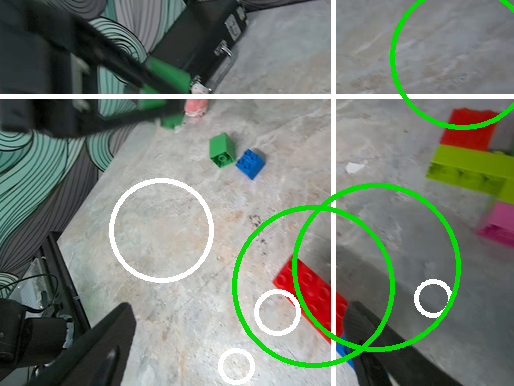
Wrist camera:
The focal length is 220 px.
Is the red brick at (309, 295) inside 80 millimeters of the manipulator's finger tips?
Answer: nope
